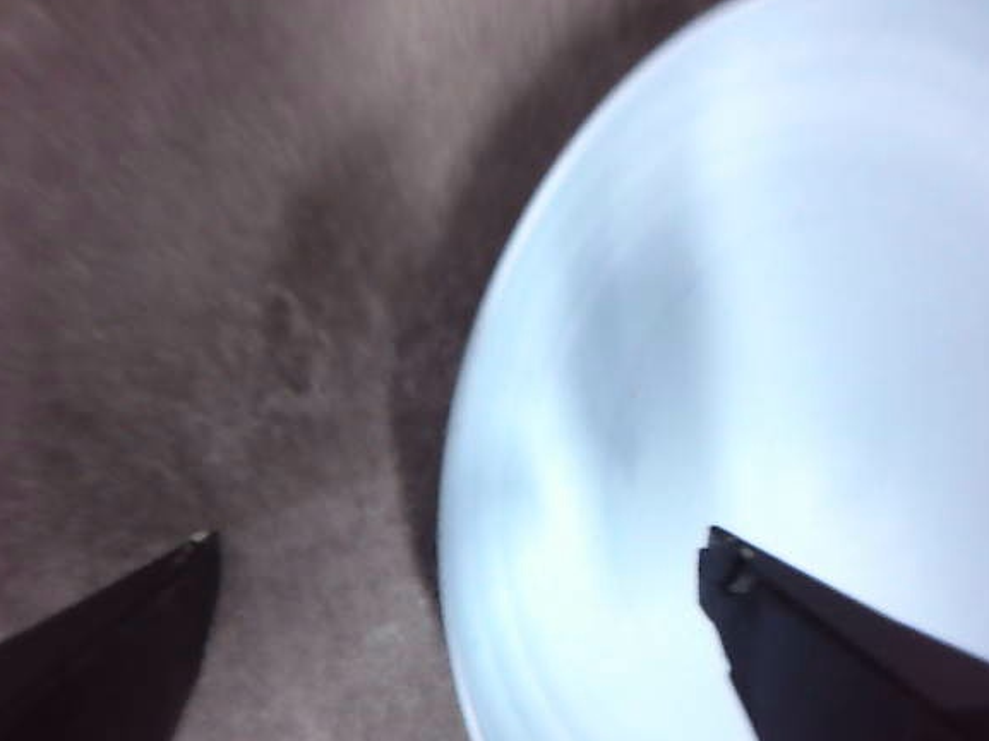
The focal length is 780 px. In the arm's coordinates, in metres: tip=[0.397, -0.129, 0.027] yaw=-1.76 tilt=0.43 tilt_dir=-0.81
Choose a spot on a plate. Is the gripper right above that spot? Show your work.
Plate: at (724, 330)
Spot straight below the gripper: (440, 539)
Error right in the image ≈ 0.063 m
Error up in the image ≈ 0.041 m
Image right, in the arm's axes = (cos(yaw), sin(yaw)) = (cos(-1.76), sin(-1.76)) = (-0.188, -0.982)
Image up, in the arm's axes = (-sin(yaw), cos(yaw)) = (0.982, -0.188)
Move = error right × image right + error up × image up = 0.063 × (-0.188, -0.982) + 0.041 × (0.982, -0.188) = (0.028, -0.070) m
New position = tip + move = (0.397, -0.129) + (0.028, -0.070) = (0.425, -0.199) m
Length of the move = √(0.028² + (-0.070)²) = 0.075 m
Lined up (within 0.02 m)? 0.075 ≥ 0.02, so no
